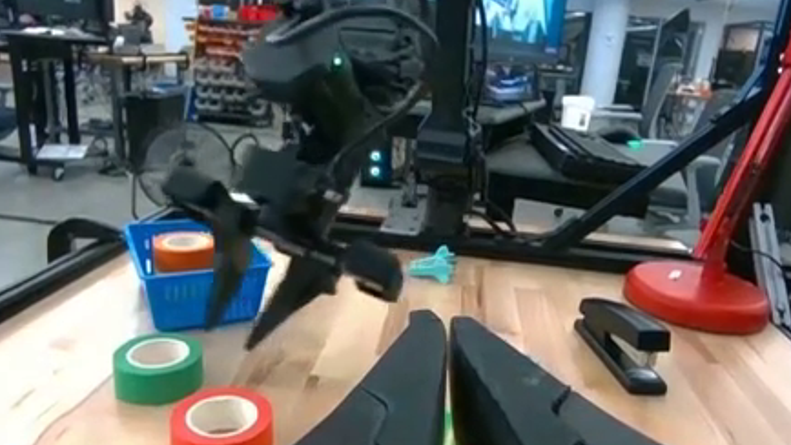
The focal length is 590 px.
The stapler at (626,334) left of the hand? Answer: nope
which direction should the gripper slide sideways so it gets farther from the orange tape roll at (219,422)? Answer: right
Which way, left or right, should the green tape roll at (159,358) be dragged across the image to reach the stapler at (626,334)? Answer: right
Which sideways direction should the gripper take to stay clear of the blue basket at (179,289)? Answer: right
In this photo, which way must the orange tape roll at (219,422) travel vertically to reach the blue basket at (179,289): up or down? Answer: up
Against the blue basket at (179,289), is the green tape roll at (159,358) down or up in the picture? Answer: down
